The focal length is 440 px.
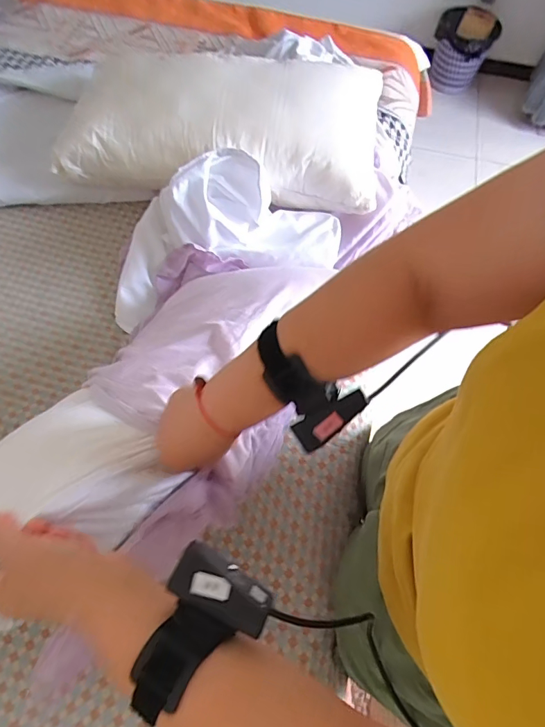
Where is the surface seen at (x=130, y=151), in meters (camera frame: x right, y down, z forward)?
(-0.272, -0.406, 0.836)

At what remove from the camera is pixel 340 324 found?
33.7cm

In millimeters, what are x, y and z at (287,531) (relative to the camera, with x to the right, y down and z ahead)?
(23, 263, 681)

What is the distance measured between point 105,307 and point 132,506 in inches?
21.21

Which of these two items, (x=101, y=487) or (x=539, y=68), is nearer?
(x=101, y=487)

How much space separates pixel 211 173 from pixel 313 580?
27.71 inches

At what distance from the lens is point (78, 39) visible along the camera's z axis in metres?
1.16

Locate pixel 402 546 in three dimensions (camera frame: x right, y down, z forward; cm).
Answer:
(10.4, 14.6, 34.8)

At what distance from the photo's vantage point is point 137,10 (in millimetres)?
1193

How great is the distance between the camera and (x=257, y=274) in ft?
2.20

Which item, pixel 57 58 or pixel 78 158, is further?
pixel 57 58

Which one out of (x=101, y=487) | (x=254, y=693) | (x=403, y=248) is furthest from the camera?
(x=101, y=487)

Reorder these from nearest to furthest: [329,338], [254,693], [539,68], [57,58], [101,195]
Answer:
[254,693] → [329,338] → [101,195] → [57,58] → [539,68]

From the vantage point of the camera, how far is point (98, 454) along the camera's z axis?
1.379 feet

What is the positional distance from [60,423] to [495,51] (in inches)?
94.80

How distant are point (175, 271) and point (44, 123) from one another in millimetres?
501

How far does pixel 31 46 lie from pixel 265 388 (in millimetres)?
1281

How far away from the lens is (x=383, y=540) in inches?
15.32

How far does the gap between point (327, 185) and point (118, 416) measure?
0.59 meters

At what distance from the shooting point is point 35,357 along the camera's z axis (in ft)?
2.67

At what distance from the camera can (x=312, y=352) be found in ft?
1.15

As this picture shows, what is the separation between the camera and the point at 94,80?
3.251 feet

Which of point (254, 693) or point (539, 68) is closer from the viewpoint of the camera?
point (254, 693)
